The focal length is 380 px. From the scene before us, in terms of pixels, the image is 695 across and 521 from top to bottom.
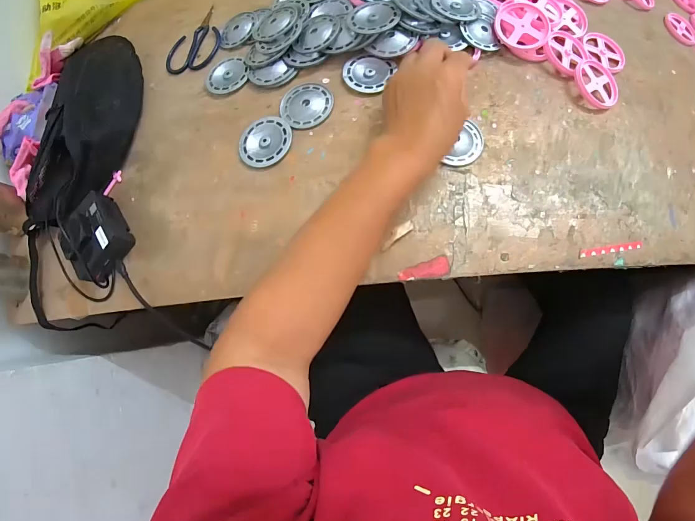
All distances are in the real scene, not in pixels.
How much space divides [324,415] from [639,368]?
438 mm

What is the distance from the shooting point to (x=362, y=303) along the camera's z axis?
1.722 ft

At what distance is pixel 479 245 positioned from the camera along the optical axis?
13.77 inches

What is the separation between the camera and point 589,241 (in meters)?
0.338

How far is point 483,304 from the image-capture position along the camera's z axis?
40.45 inches

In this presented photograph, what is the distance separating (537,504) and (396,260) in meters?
0.244

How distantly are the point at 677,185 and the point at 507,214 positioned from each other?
242 mm

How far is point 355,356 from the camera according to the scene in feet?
1.633

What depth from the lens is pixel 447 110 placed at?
286 millimetres

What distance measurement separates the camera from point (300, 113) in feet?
1.280

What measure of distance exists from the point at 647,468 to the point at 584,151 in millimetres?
360

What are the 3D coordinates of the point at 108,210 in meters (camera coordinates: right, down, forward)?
(-0.284, -0.066, 0.384)

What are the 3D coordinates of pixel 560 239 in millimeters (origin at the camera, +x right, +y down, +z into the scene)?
(212, -26, 342)

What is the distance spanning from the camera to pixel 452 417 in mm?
318

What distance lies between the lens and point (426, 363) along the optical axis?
50.8 cm

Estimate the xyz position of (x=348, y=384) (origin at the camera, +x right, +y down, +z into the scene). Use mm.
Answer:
(-2, 160, 482)

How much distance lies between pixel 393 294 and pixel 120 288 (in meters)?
0.363
